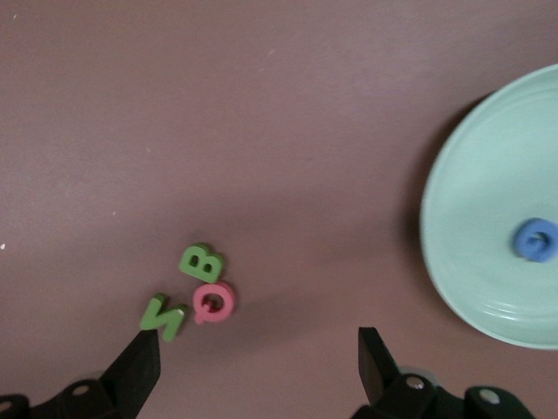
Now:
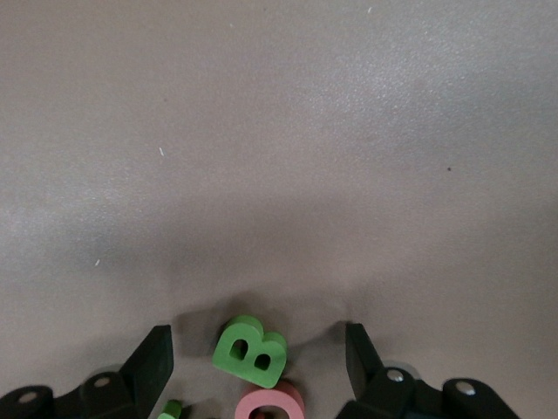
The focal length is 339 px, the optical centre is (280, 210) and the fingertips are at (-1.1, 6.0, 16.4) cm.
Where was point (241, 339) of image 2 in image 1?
[195, 255]
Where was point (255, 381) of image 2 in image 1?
[203, 279]
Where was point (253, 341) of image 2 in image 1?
[201, 256]
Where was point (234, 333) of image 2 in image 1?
[190, 252]
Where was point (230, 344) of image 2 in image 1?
[189, 258]
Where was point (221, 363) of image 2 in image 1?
[184, 269]
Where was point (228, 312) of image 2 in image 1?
[188, 241]
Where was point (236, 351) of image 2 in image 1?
[192, 262]
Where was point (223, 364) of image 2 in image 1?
[185, 269]
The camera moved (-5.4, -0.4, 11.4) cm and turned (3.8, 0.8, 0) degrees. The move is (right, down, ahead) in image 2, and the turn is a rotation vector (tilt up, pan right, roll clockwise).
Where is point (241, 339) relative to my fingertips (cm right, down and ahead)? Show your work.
Same point in image 1: (195, 255)
Lens distortion: small
Without the rotation = (195, 255) rotated by (-3.8, -0.8, 0) degrees = (189, 278)
Parallax in y = 278 − 339 = -61 px
Pixels from centre = 278 − 210 = 68 px
Depth = (focal length × move down − pixels from centre × move ahead) / parallax = (339 × (-0.4) − 68 × 11.4) / (-61) = (-135.6 − 775.2) / (-61) = -910.8 / (-61) = 14.9 cm
Right of the camera = (x − centre x) × depth / focal length = (241 − 280) × 14.9 / 339 = -1.7 cm
Down from the camera = (y − centre y) × depth / focal length = (339 − 210) × 14.9 / 339 = 5.7 cm
From the fingertips = (right, down, depth) − fingertips = (-1.7, 5.7, 14.9) − (-1.1, 6.0, 16.4) = (-0.6, -0.3, -1.5) cm
Is that point where the fingertips would close? yes
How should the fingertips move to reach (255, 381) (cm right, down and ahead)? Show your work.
Same point in image 1: (203, 279)
Lens distortion: small
Without the rotation = (203, 279) rotated by (-3.8, -0.8, 0) degrees = (197, 303)
Parallax in y = 303 − 381 = -78 px
Pixels from centre = 303 − 210 = 93 px
Depth = (focal length × move down − pixels from centre × move ahead) / parallax = (339 × (-0.4) − 93 × 11.4) / (-78) = (-135.6 − 1060.2) / (-78) = -1195.8 / (-78) = 15.3 cm
Right of the camera = (x − centre x) × depth / focal length = (255 − 280) × 15.3 / 339 = -1.1 cm
Down from the camera = (y − centre y) × depth / focal length = (381 − 210) × 15.3 / 339 = 7.7 cm
From the fingertips = (right, down, depth) − fingertips = (-1.1, 7.7, 15.3) − (-1.1, 6.0, 16.4) = (0.0, 1.7, -1.1) cm
Is that point where the fingertips would close? maybe
